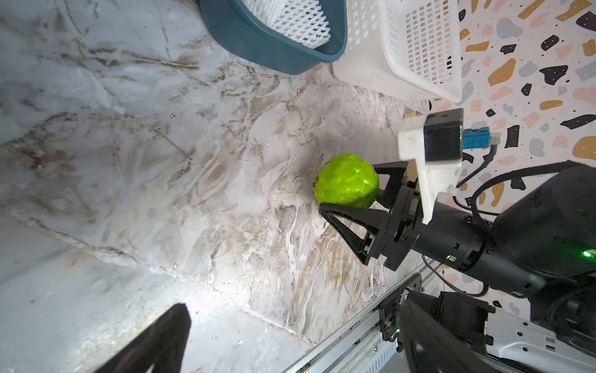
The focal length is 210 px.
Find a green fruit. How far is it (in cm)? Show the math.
Pixel: (346, 183)
Edges: (316, 176), (378, 182)
Size in pixels = √((378 - 316)² + (182 - 176)²) = 62 px
Real size ≈ 7.0 cm
Distance from the camera = focal length × real size / size in pixels = 210 × 7.0 / 62 = 23.7 cm
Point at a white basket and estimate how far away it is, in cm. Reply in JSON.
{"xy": [390, 43], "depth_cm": 23.0}
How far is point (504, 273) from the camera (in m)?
0.18
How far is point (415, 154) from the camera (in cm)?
16.9
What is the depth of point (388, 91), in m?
0.39
